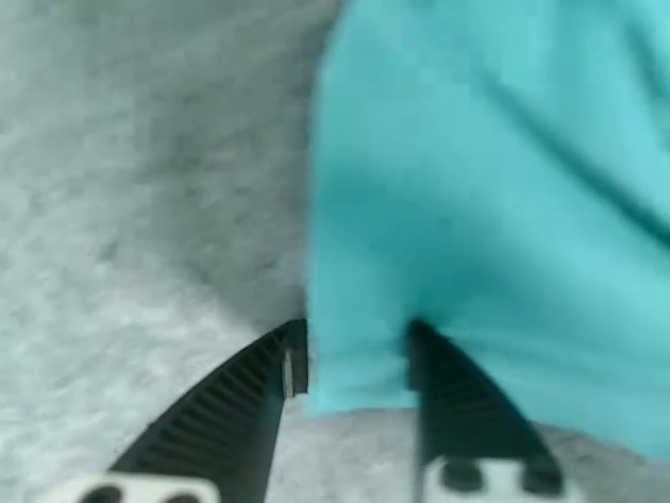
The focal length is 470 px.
Taking depth into account, the surface at x=575, y=175 and the surface at x=30, y=138 are 11 cm apart.
The depth of the surface at x=575, y=175 is 10 cm.
In this image, the depth of the surface at x=59, y=34 is roughly 9 cm.
A string stretched from the surface at x=447, y=26 to the surface at x=59, y=34 would measure 7 cm.
The surface at x=447, y=26 is at a depth of 9 cm.
